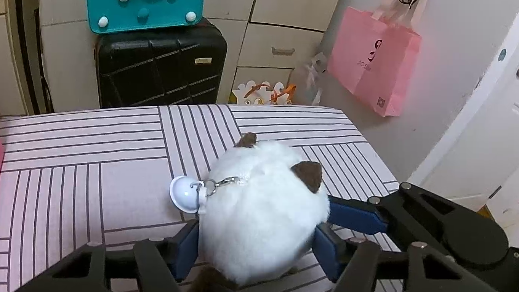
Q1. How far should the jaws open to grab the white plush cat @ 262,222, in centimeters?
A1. 6.3 cm

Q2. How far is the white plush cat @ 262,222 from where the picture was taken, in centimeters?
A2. 13.0 cm

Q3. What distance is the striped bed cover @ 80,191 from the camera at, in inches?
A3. 6.8 in

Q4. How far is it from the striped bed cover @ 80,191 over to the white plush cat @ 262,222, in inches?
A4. 5.3 in

